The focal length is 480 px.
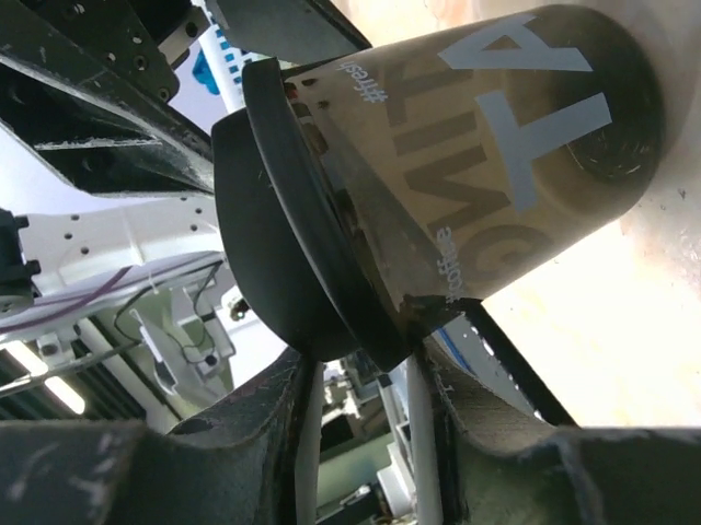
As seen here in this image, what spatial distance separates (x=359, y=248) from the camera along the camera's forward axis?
8.9 centimetres

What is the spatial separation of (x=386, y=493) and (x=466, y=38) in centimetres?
106.5

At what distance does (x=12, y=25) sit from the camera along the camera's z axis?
0.128 metres

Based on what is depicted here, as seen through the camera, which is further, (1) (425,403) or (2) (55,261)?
(2) (55,261)

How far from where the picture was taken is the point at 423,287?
99 mm

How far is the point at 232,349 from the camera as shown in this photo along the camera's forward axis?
3.416ft

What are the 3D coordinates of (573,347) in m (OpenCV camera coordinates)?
(0.104, 0.039, 0.212)

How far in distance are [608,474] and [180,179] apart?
0.159 metres

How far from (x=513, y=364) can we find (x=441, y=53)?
238mm

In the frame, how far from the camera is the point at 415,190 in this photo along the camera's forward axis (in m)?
0.094

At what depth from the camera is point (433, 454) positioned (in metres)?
0.088

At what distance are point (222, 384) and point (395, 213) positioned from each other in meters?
1.014

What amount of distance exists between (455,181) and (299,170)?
0.032m

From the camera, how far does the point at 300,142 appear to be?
0.086 m

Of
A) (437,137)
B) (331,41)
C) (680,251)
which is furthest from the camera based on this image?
(331,41)

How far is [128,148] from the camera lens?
164 millimetres

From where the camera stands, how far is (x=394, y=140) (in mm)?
94

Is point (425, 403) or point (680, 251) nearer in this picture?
point (425, 403)

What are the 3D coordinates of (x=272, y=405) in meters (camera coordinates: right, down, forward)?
(-0.014, 0.025, 0.084)

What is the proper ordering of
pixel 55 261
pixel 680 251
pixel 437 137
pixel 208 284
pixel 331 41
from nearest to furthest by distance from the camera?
pixel 437 137 < pixel 680 251 < pixel 331 41 < pixel 55 261 < pixel 208 284

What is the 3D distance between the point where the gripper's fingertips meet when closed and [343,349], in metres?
0.040

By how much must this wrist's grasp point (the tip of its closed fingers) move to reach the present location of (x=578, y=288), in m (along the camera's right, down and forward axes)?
(0.088, -0.011, 0.041)

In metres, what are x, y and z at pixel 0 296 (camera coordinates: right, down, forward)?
(-0.305, 0.030, 0.432)

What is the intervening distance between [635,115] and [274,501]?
11.4cm

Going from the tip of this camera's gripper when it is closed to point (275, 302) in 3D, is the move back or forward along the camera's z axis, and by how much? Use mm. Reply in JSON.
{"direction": "back", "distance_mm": 49}

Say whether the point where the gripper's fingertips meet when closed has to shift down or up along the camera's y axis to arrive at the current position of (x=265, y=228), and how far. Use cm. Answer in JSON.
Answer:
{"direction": "up", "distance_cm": 2.8}
